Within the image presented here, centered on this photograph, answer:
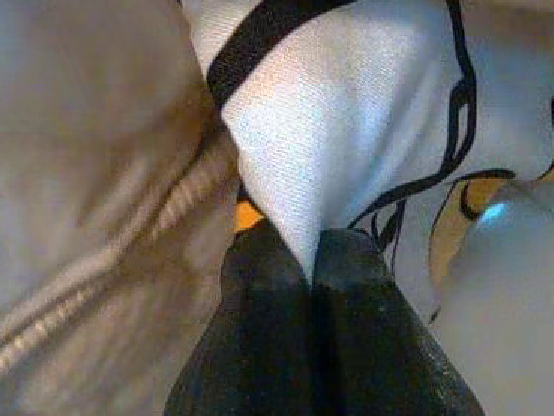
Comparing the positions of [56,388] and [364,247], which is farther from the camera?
[56,388]

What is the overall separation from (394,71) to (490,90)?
0.04m

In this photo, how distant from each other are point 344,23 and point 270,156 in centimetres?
2.5

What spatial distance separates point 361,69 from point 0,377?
0.13 metres

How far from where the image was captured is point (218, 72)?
0.307ft

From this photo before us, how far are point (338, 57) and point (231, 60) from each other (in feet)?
0.05

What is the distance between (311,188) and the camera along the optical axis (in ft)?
0.28

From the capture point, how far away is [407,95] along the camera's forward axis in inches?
4.07

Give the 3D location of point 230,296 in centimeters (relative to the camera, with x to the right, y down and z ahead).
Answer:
(-0.6, 1.1, 7.6)

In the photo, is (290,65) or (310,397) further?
(290,65)

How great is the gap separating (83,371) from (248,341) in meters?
0.15

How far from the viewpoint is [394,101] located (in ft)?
0.33

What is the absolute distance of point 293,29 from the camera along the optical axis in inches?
3.51

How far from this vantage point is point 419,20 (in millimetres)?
104

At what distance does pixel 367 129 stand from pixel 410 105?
14 mm

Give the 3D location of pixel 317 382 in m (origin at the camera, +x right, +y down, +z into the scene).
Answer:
(0.004, 0.019, 0.065)

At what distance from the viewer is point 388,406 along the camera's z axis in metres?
0.06

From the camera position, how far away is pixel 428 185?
123 millimetres

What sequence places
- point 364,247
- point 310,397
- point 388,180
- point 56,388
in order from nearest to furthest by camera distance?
point 310,397 → point 364,247 → point 388,180 → point 56,388

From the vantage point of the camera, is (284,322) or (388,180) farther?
(388,180)

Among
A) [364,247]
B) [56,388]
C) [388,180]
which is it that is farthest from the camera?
[56,388]

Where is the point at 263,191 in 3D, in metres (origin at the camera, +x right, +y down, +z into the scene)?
(-0.002, -0.002, 0.086)

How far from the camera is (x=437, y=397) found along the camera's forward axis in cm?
6.4
